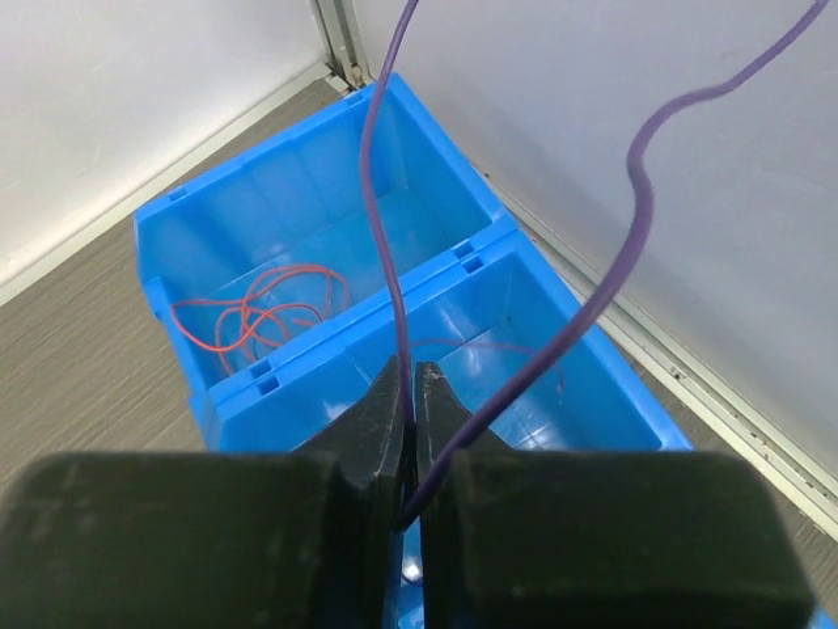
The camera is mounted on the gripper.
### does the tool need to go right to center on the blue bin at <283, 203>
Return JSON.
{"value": false}

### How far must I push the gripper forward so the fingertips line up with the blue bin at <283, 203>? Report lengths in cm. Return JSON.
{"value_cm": 23.4}

